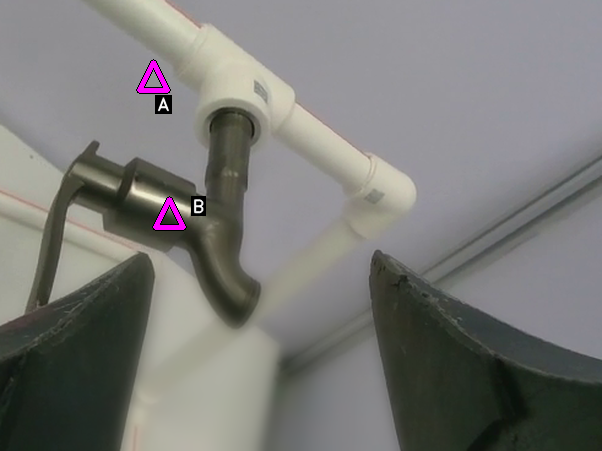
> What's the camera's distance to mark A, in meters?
0.578
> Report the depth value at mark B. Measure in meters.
0.171
